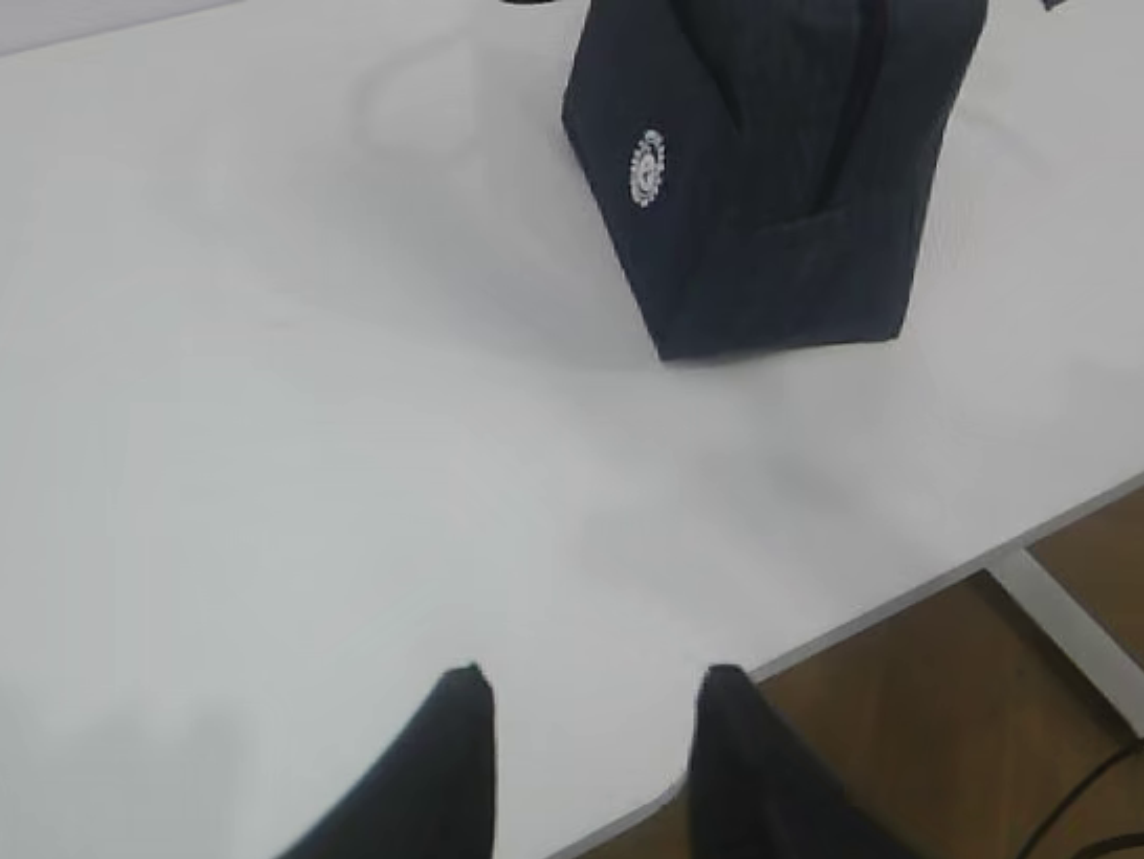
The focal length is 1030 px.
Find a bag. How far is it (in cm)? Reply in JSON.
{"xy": [757, 137], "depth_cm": 39.2}
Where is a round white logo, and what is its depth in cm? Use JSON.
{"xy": [650, 151], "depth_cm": 46.6}
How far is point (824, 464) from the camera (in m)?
0.448
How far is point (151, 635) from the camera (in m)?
0.397
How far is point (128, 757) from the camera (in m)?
0.369
